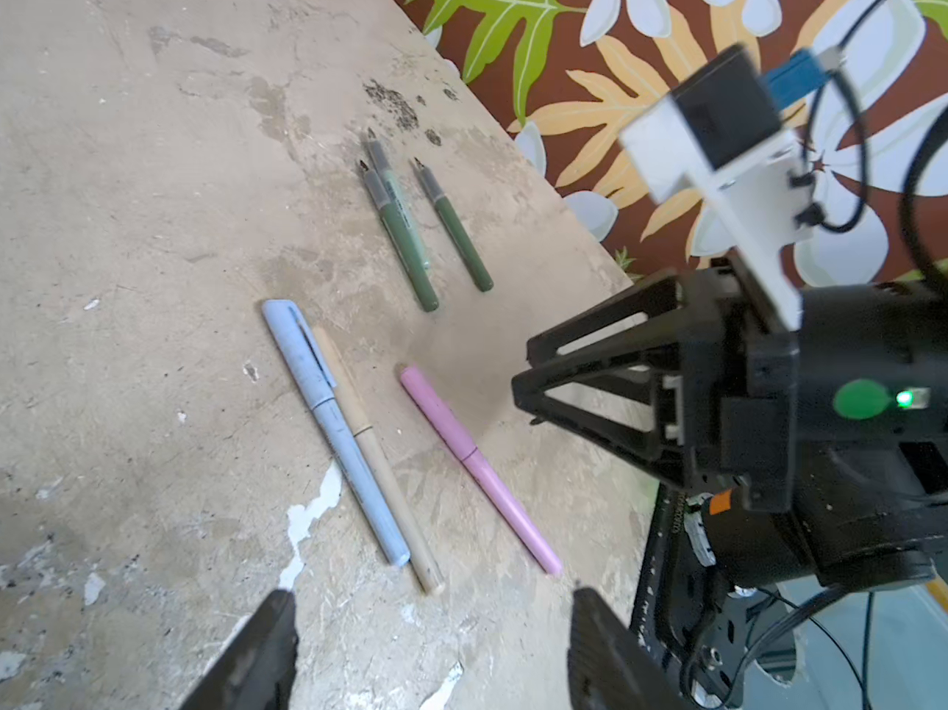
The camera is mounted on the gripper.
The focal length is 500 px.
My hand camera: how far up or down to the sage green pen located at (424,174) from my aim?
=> 2 cm up
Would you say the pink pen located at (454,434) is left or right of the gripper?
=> right
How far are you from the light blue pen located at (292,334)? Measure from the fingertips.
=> approximately 18 cm
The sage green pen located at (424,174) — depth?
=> approximately 41 cm
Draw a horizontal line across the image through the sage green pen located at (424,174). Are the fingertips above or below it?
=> below
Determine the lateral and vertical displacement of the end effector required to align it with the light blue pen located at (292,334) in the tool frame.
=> 7 cm left, 2 cm down
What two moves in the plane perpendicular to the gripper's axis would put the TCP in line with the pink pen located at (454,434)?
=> 1 cm right, 9 cm down
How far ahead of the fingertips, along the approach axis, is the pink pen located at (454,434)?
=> approximately 17 cm
